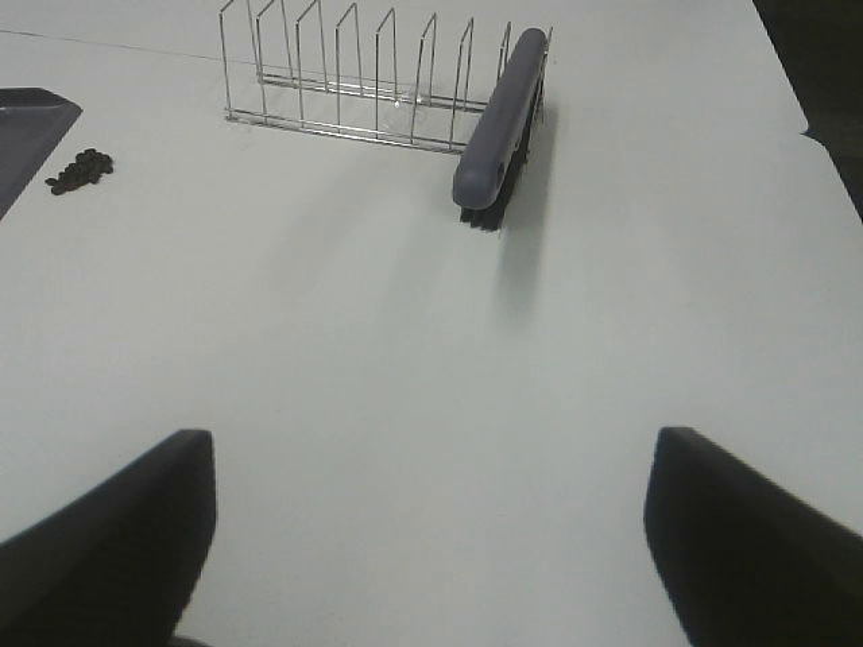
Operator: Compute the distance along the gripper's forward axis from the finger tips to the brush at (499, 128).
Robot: ~37.3 centimetres
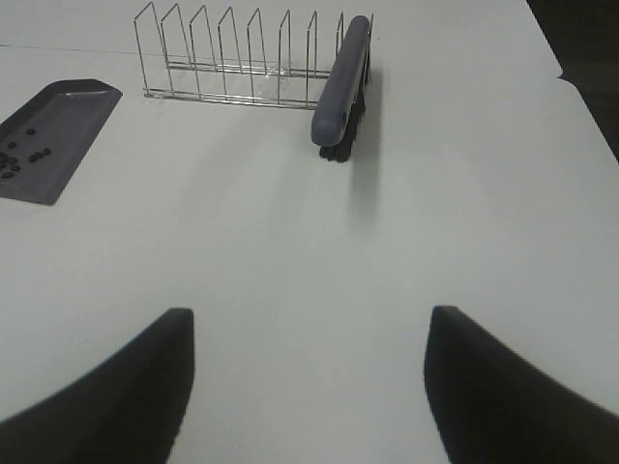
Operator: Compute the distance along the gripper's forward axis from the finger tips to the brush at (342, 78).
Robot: ~40.3 centimetres
